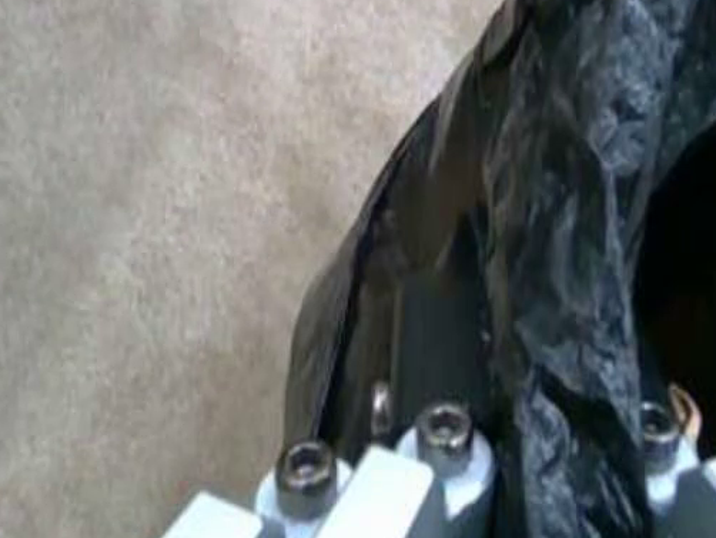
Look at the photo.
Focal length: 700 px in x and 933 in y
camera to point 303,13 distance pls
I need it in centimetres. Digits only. 57.7
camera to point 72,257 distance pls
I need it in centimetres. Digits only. 42.4
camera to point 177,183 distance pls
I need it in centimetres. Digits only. 47.2
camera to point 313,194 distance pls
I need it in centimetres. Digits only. 51.6
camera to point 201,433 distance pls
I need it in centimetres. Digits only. 41.9
